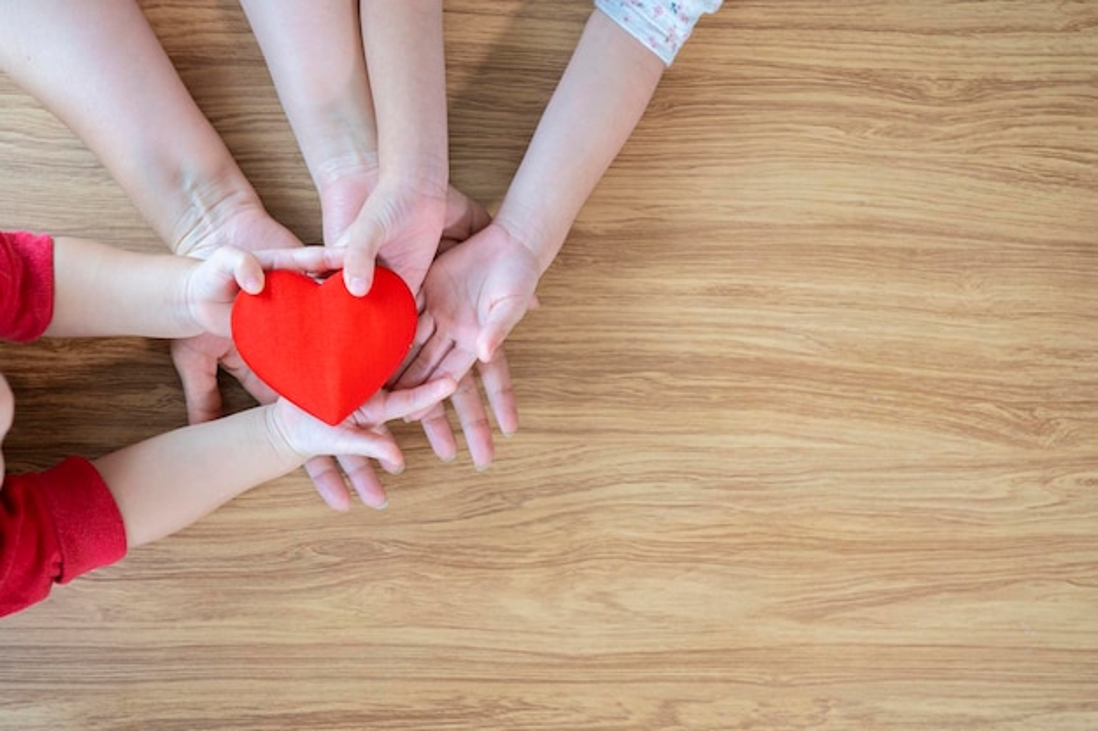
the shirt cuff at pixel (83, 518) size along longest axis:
0.07m
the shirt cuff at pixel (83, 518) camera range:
0.99m
